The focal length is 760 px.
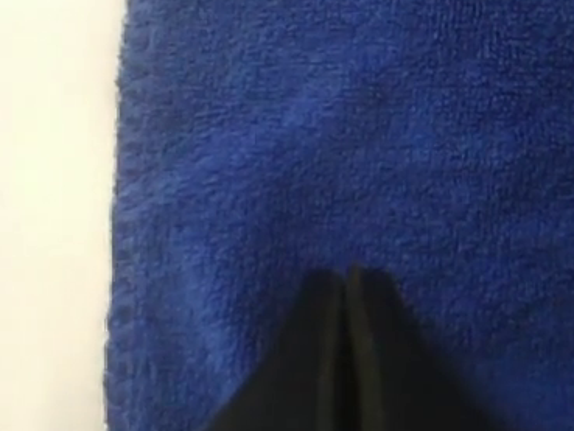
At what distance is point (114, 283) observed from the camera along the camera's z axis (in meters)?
0.13

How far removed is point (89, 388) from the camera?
5.02 inches

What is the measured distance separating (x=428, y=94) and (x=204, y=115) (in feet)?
0.12

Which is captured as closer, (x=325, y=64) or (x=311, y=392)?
(x=311, y=392)

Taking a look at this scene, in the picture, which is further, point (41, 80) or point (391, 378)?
point (41, 80)

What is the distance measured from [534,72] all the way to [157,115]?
0.207ft

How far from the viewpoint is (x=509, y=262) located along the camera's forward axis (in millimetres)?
121

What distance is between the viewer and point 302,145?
12.5cm

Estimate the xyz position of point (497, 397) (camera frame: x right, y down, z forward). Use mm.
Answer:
(33, 28, 122)

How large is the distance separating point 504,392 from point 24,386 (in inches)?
2.97

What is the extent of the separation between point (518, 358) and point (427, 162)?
0.03m

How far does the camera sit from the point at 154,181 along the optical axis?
0.417 ft

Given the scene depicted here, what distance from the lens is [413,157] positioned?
0.12 metres

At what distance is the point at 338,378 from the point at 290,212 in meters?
0.04

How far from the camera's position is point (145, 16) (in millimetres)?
131

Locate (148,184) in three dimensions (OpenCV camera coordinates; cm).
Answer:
(-2.3, -0.5, 12.7)

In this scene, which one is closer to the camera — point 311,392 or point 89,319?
point 311,392

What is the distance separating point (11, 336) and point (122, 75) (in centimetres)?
4.5

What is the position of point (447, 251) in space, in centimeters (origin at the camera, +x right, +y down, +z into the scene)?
(2.6, 0.6, 12.2)

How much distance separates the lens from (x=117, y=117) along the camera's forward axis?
0.430 feet

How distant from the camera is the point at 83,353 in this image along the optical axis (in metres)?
0.13
